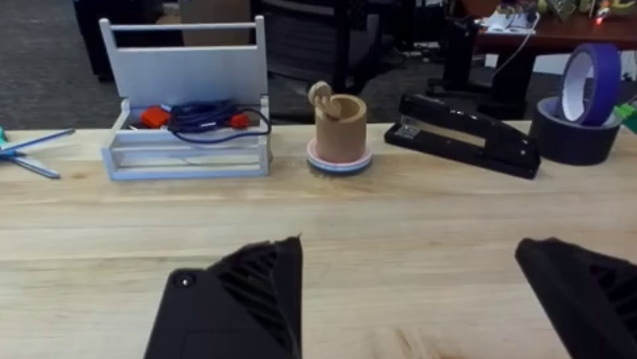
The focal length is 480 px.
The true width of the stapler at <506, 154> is 6 centimeters.
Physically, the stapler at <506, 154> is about 17 centimeters in length.
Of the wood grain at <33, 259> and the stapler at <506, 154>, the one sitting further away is the stapler.
